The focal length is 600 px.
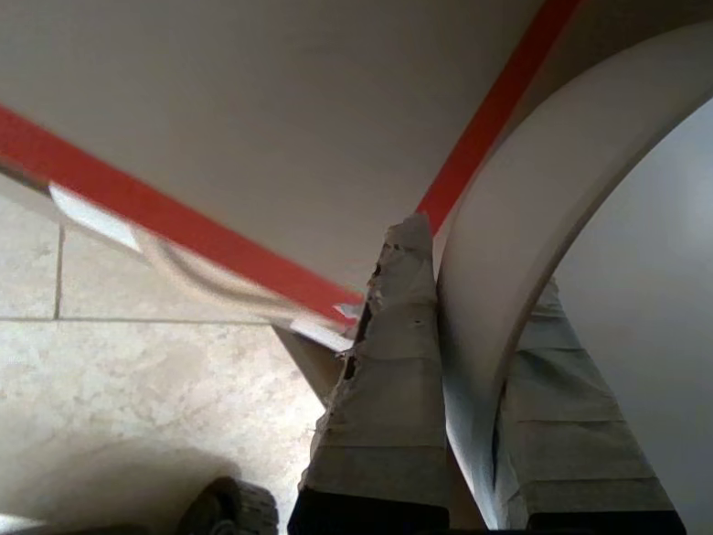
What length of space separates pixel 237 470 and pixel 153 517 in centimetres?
10.7

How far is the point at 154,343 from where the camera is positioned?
65.6 cm

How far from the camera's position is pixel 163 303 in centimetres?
64.5

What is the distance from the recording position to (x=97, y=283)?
24.13 inches

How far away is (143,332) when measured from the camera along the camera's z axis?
0.647 meters

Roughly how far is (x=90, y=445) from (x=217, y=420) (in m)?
0.135

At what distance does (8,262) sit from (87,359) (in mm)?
124

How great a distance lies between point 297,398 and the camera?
2.462ft

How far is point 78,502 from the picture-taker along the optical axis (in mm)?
679

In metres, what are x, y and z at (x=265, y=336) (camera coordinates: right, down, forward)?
(-0.105, 0.080, 0.705)

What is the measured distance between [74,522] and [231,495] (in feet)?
0.595

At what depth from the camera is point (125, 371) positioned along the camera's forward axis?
653mm

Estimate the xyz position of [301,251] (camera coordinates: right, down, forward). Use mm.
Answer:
(-22, -7, 239)

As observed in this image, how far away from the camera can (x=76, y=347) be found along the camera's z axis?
2.055ft

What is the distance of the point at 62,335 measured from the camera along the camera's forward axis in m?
0.617

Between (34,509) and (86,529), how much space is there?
0.065 m

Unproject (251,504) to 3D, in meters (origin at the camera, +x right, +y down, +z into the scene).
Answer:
(-0.113, 0.258, 0.655)

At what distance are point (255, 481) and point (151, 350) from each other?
231 millimetres
